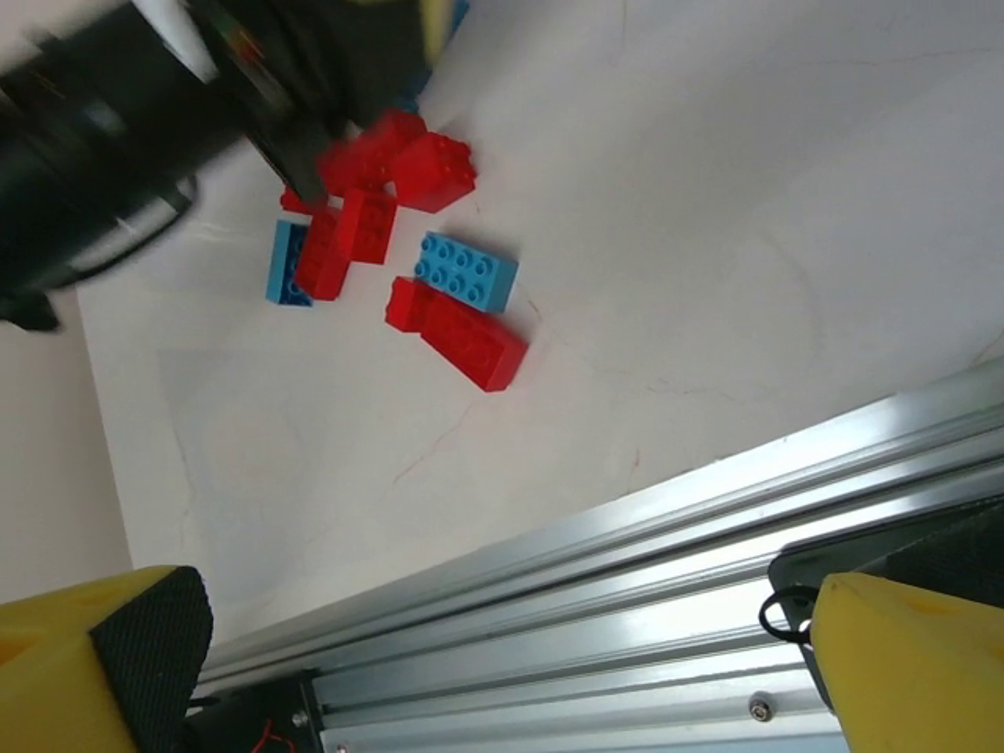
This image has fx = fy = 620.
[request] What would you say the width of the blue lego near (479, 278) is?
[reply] About 0.031 metres.
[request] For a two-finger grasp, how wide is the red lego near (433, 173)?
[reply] About 0.051 metres.
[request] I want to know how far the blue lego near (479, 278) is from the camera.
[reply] About 0.359 metres.
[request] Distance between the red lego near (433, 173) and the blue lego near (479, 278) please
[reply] About 0.068 metres.
